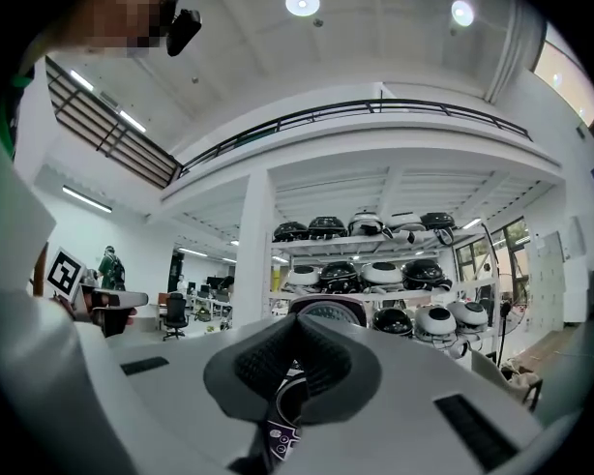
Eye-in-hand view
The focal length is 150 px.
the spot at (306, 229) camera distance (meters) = 1.343
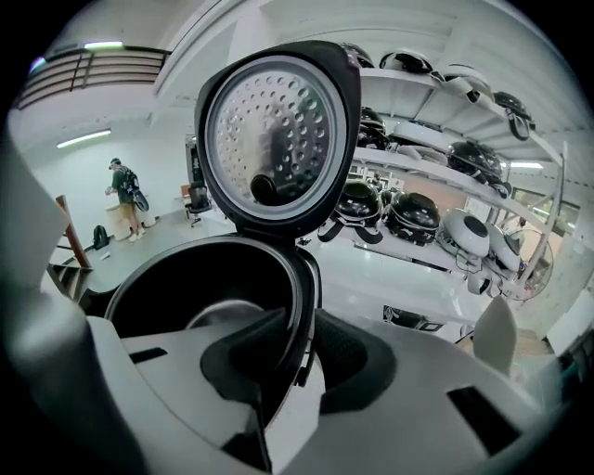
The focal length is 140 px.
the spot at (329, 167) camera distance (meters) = 0.157
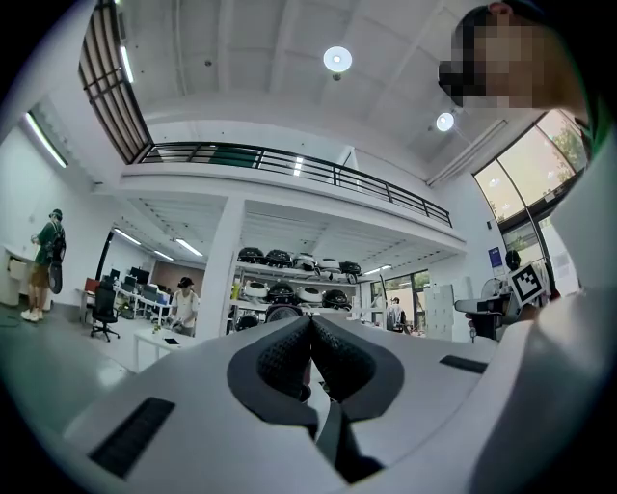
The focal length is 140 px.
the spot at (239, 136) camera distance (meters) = 4.310
